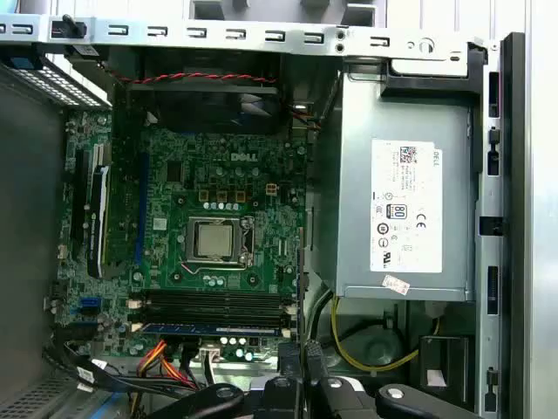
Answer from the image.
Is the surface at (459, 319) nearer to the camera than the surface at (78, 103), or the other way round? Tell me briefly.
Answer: The surface at (459, 319), I think.
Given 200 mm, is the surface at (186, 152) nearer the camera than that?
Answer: no
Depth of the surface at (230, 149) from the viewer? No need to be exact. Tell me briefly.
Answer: 347 mm or so.
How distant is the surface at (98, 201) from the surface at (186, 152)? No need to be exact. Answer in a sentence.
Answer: It's about 102 mm.
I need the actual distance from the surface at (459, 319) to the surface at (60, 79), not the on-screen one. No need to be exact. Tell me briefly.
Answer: Estimated: 350 mm.
